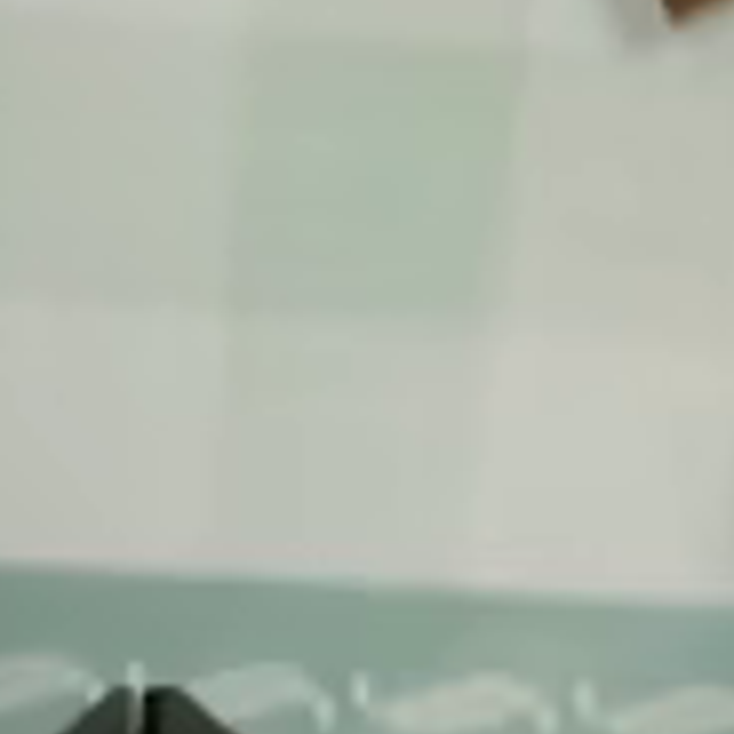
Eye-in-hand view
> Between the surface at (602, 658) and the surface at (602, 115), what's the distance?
89 millimetres
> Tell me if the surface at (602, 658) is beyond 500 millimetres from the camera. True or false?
false
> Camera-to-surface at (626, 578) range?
302 millimetres
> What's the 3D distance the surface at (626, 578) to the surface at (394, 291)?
63 millimetres
